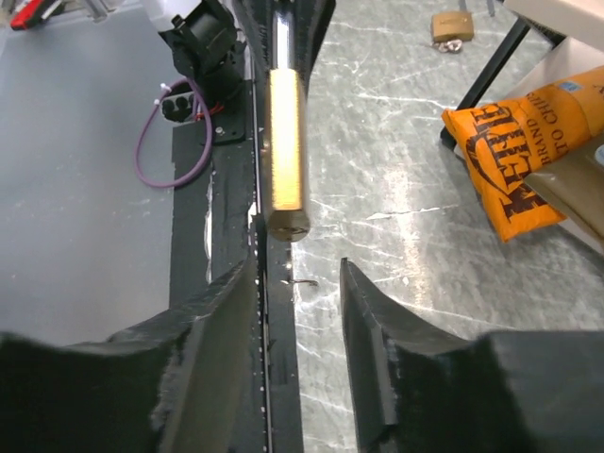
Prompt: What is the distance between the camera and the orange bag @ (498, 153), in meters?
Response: Around 0.401 m

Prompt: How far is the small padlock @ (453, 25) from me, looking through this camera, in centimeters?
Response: Around 54.4 cm

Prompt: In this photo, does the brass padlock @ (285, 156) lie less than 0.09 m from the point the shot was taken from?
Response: No

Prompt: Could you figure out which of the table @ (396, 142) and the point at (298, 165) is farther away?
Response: The table @ (396, 142)

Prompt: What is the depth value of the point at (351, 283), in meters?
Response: Around 0.120 m

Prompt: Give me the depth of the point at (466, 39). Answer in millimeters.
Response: Around 544 mm

